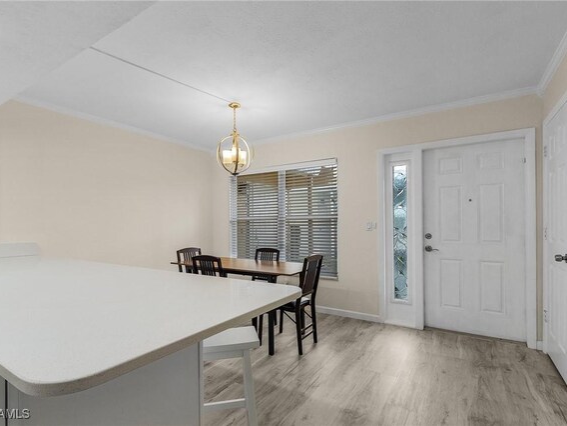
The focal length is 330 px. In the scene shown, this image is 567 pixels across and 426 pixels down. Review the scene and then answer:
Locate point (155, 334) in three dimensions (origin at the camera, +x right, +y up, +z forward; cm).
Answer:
(-33, -31, 83)

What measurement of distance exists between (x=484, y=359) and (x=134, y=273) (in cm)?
296

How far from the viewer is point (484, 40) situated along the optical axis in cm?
228

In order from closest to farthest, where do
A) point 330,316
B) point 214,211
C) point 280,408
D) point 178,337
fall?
point 178,337
point 280,408
point 330,316
point 214,211

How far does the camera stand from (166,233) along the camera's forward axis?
463 cm

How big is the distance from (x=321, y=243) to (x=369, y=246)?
720mm

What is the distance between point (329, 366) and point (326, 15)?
8.54ft

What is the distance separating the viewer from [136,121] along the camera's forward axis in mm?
3999

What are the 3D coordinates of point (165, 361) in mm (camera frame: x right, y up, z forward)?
(-392, -491, 1078)

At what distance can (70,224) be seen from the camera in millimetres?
3566

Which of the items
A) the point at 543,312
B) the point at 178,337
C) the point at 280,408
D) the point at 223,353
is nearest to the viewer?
the point at 178,337

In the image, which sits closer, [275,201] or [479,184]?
[479,184]

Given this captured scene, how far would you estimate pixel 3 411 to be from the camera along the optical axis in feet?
2.54

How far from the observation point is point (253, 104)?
3482 millimetres

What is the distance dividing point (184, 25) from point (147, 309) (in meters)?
1.81

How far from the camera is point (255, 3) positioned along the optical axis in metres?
1.86

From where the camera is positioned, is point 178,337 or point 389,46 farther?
point 389,46

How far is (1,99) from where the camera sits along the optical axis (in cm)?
230

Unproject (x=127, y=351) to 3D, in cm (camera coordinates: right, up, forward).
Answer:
(-35, -31, 72)

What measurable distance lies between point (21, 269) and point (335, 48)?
246 centimetres

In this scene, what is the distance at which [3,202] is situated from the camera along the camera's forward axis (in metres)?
3.05

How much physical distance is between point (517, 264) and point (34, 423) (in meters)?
3.84

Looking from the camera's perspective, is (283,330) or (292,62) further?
(283,330)
